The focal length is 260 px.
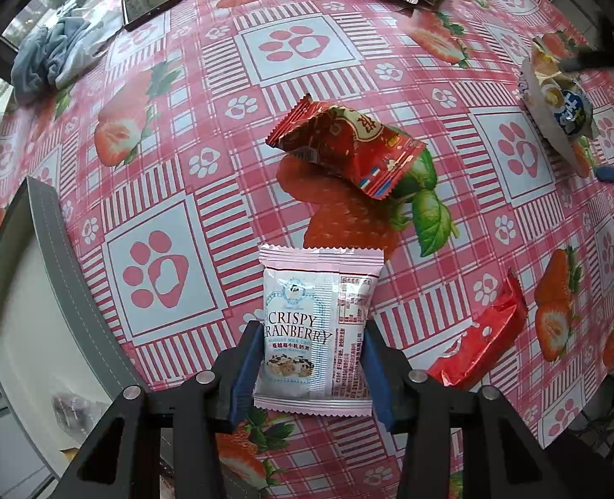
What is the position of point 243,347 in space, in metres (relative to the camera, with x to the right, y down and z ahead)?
(-0.025, 0.038, 0.094)

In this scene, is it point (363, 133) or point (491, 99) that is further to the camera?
point (491, 99)

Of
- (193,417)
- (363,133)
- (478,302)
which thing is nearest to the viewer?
(193,417)

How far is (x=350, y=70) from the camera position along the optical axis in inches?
5.53

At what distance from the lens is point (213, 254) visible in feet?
0.43

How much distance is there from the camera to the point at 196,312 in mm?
129

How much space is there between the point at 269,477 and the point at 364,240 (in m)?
0.16

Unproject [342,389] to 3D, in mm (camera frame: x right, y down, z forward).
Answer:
(17, 65, 108)

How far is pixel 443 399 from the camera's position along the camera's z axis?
60mm

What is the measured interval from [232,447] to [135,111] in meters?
0.24

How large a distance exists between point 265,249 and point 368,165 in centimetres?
6.0

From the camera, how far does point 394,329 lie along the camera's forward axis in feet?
0.42

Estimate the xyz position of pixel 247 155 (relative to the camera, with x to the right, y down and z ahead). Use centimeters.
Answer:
(-3.3, -5.3, 13.6)

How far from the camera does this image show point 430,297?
0.420 ft

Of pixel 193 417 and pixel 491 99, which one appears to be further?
pixel 491 99

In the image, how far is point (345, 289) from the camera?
109 millimetres

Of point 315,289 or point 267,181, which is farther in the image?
point 267,181

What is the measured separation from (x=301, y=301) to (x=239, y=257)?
0.04 m

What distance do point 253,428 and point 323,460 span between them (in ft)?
0.16

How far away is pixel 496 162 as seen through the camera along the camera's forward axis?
0.440 feet

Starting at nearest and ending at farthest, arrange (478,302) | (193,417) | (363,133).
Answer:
(193,417) < (363,133) < (478,302)

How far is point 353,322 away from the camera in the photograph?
10.7 cm

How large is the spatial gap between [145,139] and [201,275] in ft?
0.34
